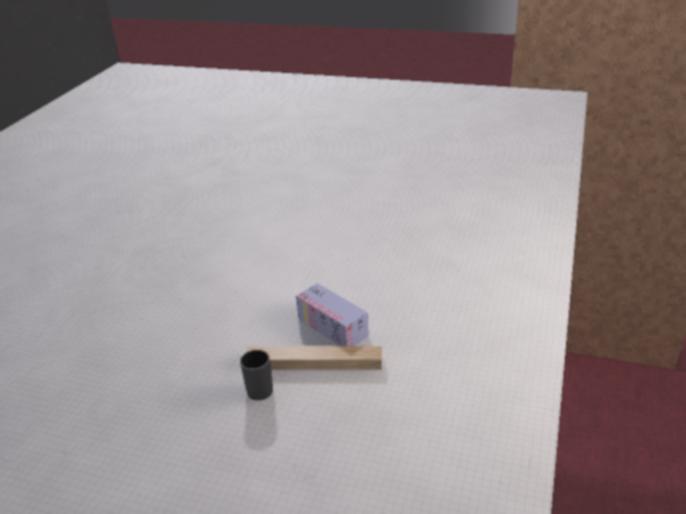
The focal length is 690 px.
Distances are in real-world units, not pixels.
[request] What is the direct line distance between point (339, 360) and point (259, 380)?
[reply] 9.7 centimeters
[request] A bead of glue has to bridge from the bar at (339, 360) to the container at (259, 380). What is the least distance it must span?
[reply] 1.8 centimeters
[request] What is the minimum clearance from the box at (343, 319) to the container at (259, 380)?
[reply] 9.5 centimeters
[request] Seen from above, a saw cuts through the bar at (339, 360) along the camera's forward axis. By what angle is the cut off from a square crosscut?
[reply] 3 degrees
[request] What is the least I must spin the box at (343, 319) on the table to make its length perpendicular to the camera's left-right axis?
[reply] 42 degrees
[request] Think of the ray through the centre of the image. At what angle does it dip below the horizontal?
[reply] 34 degrees
